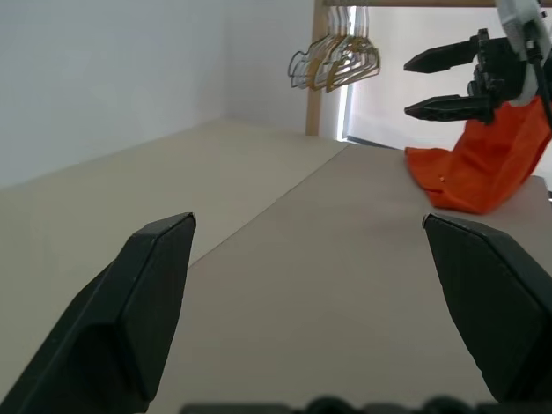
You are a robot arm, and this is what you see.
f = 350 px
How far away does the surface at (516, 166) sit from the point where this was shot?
Approximately 52 cm.

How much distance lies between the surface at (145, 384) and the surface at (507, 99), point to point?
Approximately 40 cm.

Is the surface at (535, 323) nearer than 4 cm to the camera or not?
No.

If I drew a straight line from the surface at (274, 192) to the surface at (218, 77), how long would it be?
Approximately 51 cm.

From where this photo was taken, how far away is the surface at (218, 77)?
Approximately 94 cm.

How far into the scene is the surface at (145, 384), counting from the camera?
Approximately 7 cm.

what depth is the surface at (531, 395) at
Approximately 6 cm.

